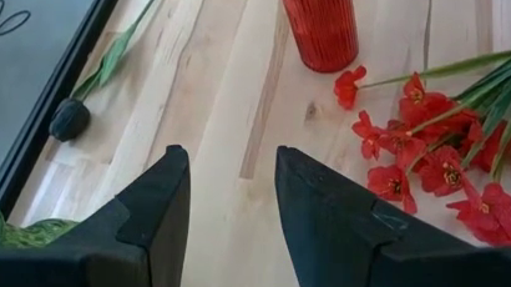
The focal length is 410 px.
1. If the bloom at (388, 184) and the dark bud at (72, 114) swapped places, which one would move leftward in the picture, the bloom at (388, 184) or the dark bud at (72, 114)?
a. the bloom
b. the dark bud
a
2. If the gripper and the bloom at (388, 184) were listed in the camera's left-to-right order, would the bloom at (388, 184) come last?
a. no
b. yes
b
3. A robot must accept the correct claim about distance to the camera. Which does it accept: the dark bud at (72, 114) is nearer or the bloom at (388, 184) is nearer?
a. the bloom is nearer
b. the dark bud is nearer
a
